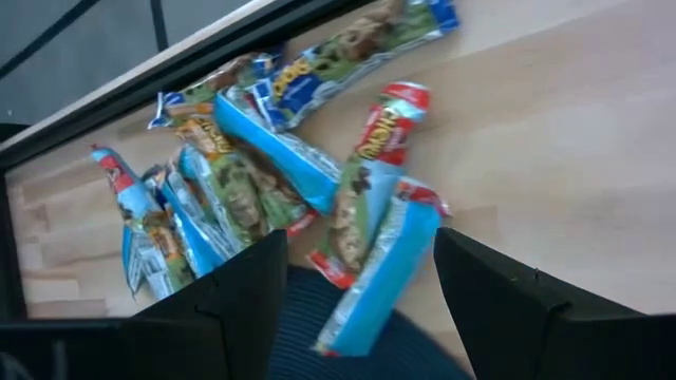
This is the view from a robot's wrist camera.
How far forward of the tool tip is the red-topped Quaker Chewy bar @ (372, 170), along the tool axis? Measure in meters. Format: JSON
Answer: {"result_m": 0.101}
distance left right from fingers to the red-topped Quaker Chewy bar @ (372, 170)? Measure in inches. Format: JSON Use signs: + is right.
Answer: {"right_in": 0.4}
